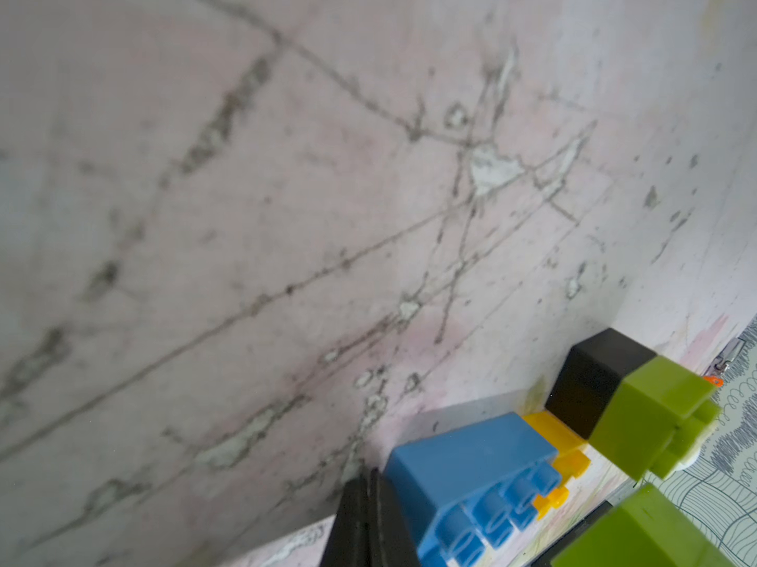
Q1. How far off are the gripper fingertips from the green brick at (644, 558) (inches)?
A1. 3.0 in from the fingertips.

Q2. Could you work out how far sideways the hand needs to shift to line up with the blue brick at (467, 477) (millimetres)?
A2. I'd say 27 mm right.

